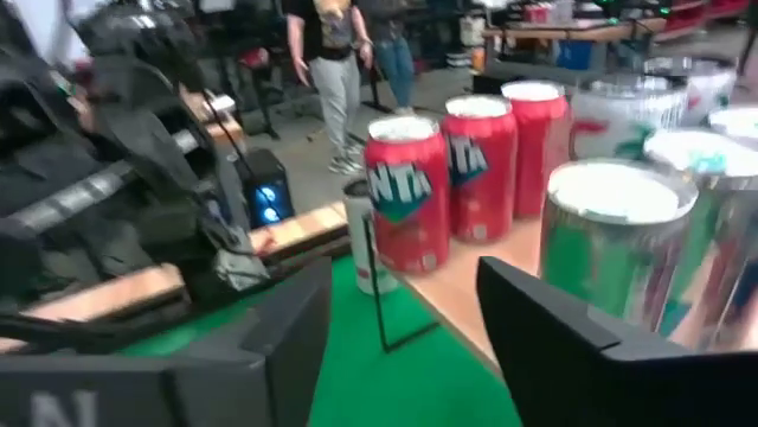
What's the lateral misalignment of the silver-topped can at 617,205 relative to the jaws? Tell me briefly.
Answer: 8.1 cm to the right, approximately.
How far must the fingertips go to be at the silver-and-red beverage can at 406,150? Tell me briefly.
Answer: It measures 17.8 cm.
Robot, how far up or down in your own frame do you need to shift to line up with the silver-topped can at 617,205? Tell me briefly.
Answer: Moving 0.6 cm up aligns it.
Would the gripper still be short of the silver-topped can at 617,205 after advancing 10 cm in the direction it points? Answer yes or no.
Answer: no
